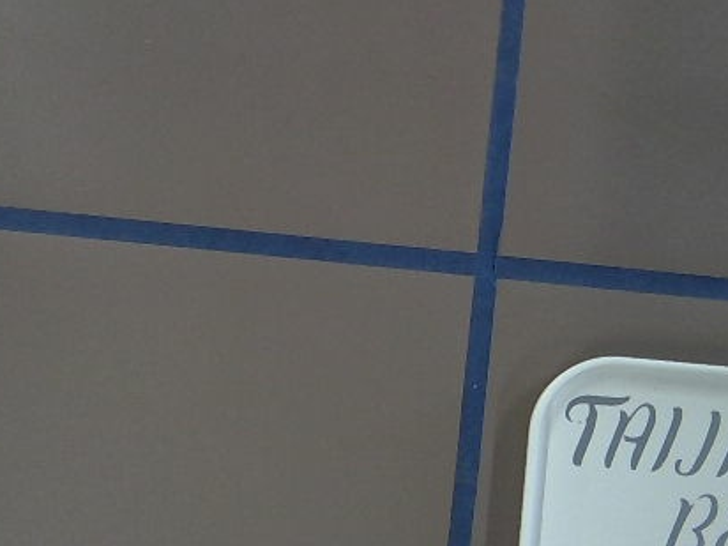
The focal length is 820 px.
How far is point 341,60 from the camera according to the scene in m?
0.361

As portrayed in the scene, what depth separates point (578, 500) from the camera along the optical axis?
13.89 inches

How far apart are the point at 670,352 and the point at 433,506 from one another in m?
0.122

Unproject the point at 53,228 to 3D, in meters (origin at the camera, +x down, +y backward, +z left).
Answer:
(-0.019, -0.350, 0.134)

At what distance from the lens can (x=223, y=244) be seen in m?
0.353

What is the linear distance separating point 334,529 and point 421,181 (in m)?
0.155

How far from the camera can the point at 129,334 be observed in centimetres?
34.8

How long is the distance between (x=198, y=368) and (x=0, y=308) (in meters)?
0.089

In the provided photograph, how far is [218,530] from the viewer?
1.133ft

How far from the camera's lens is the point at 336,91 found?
14.16 inches

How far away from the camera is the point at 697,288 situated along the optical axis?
36.4 centimetres

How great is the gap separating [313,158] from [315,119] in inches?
0.66

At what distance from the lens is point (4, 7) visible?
35.4 cm

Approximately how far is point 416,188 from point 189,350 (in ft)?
0.394

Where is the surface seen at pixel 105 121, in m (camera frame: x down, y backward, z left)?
(-0.065, -0.353, 0.112)

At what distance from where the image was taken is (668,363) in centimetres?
35.3

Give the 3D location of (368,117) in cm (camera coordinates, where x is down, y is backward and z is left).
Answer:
(-6.7, -36.0, -0.2)

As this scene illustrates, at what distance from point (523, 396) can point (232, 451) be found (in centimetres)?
12.8
